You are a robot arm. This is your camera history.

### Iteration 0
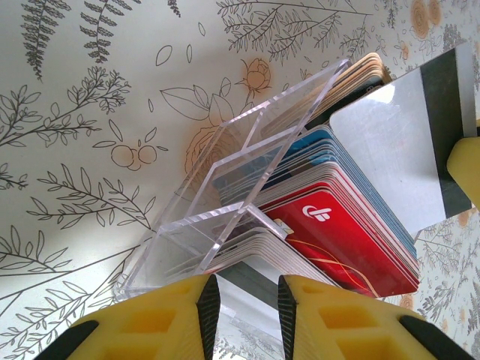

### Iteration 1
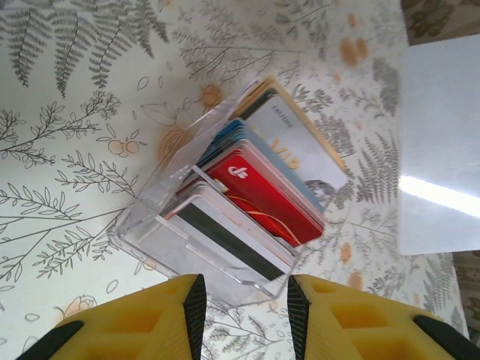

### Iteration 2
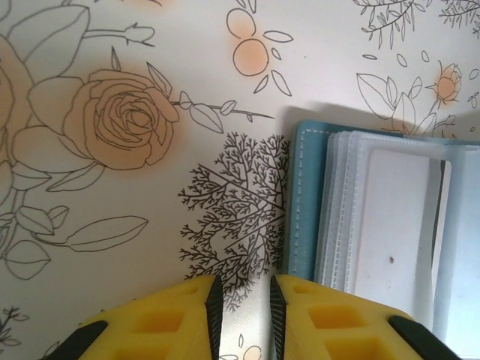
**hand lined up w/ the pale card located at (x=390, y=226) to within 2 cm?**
no

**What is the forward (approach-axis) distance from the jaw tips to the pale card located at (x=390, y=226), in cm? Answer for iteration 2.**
1.9 cm

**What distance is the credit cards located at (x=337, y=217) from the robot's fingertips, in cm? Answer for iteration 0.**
4.0 cm

